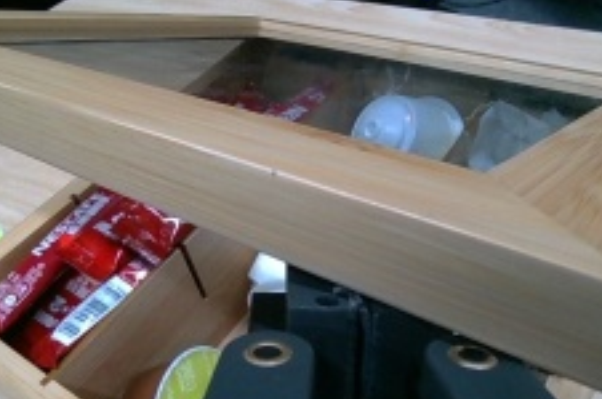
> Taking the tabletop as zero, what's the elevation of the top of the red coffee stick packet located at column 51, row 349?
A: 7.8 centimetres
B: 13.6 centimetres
A
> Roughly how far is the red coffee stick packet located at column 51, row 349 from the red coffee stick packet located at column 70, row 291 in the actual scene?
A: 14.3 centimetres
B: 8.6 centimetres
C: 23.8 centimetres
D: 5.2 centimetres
D
